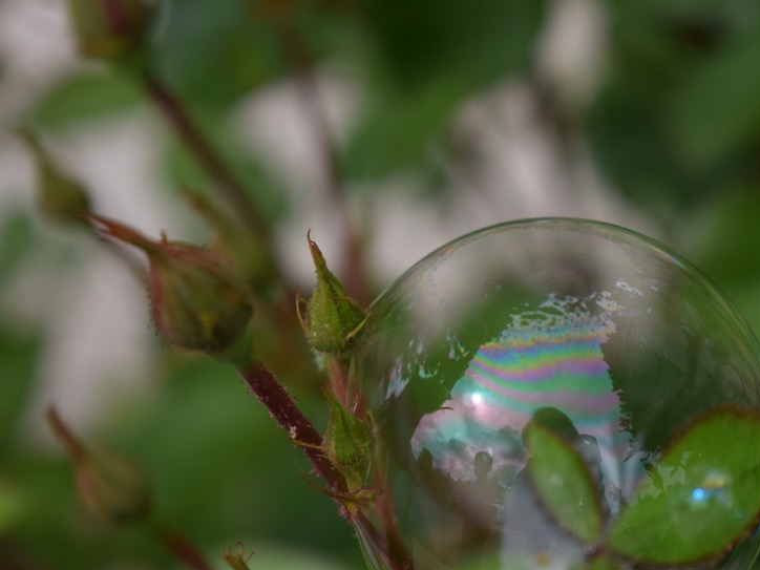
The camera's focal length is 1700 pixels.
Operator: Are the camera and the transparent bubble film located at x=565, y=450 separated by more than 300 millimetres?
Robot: No.
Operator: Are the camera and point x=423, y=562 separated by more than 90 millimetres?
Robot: Yes.
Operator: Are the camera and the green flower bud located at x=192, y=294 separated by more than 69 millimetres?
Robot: Yes.
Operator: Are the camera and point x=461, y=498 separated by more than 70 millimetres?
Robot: Yes.
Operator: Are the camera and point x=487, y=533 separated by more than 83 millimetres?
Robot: Yes.
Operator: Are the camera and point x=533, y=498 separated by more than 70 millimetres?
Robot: Yes.
